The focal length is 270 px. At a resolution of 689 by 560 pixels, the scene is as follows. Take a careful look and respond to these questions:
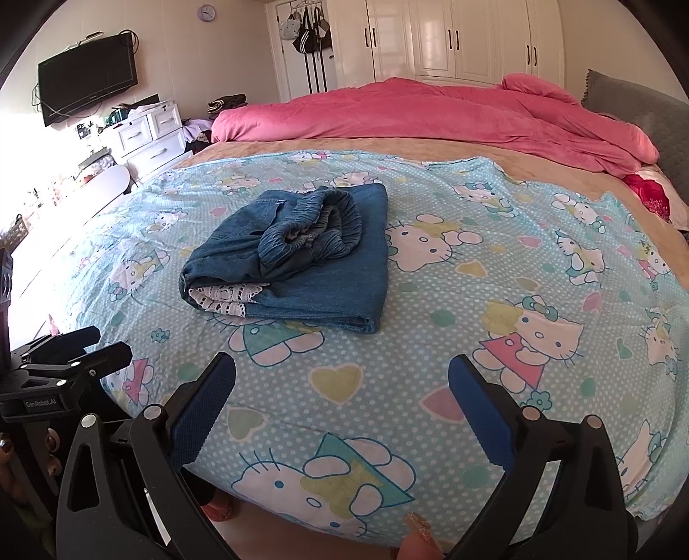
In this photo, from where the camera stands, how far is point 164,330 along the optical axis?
22.4 cm

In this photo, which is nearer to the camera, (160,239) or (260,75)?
(160,239)

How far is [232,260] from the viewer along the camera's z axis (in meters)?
0.208

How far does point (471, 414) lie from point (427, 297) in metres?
0.146

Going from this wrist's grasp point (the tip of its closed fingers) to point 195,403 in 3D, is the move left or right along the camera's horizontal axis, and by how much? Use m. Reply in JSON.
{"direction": "left", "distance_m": 0.050}

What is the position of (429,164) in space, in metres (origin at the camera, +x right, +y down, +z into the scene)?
(0.174, -0.234, 0.463)

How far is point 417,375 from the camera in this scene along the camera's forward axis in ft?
0.549

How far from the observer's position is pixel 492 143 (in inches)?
23.97

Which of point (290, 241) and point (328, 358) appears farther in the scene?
point (290, 241)

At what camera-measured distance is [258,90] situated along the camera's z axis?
2.414 meters

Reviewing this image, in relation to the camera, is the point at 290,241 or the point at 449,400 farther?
the point at 290,241

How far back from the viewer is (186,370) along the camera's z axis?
0.190 metres

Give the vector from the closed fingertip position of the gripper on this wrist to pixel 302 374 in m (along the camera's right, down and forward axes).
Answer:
(-0.030, 0.029, 0.052)

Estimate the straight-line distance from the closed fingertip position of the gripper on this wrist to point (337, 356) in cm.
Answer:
6.3

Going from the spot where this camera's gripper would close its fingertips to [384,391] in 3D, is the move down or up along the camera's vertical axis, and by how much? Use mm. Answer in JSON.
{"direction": "down", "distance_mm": 35}

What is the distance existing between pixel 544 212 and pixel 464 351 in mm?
310

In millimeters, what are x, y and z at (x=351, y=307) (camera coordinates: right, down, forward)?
(7, 18, 197)

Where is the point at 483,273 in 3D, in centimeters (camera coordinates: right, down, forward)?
(13.9, -1.0, 23.4)

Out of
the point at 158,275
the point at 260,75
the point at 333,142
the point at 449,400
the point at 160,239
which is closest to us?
the point at 449,400

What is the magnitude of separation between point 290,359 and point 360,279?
0.283 feet

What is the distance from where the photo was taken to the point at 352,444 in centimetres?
14.3

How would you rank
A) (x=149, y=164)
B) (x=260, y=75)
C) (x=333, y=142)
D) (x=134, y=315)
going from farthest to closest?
(x=260, y=75) → (x=149, y=164) → (x=333, y=142) → (x=134, y=315)

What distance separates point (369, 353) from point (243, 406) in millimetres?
100

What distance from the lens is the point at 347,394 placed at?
0.166 m

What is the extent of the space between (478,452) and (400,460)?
4.9 cm

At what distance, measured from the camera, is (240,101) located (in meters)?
1.891

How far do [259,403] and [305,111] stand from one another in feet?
2.705
